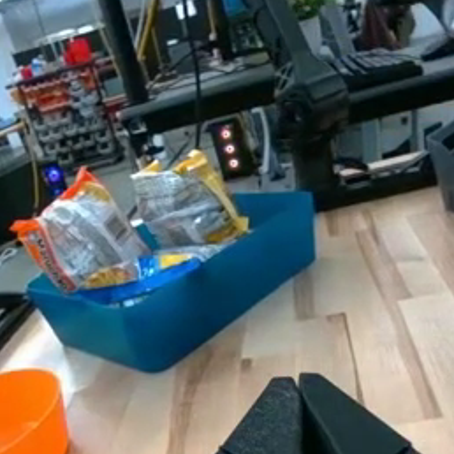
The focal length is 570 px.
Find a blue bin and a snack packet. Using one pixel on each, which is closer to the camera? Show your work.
Blue bin: at (143, 335), depth ≈ 45.9 cm
Snack packet: at (81, 240), depth ≈ 55.0 cm
Depths: 45.9 < 55.0
Answer: blue bin
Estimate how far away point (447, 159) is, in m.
0.580
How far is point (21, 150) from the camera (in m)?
4.838
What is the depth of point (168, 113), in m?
1.252
